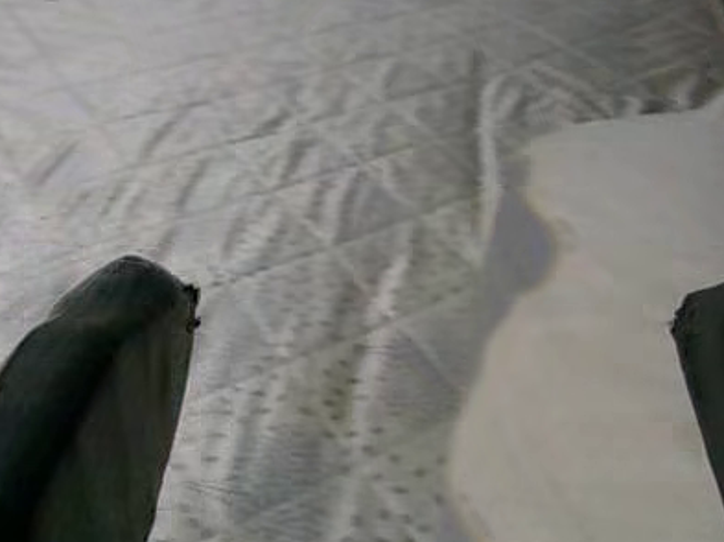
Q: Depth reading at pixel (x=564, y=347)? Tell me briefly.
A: Somewhere near 38.0 cm.
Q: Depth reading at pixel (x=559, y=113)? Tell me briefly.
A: Somewhere near 83.5 cm.
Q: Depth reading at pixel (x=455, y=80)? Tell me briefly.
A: Somewhere near 88.6 cm.
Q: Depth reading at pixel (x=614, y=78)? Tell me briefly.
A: Somewhere near 89.6 cm.
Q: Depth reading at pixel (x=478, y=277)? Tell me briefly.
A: Somewhere near 63.4 cm.
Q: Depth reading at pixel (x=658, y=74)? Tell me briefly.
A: Somewhere near 89.9 cm.
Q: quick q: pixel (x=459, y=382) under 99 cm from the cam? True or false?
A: true
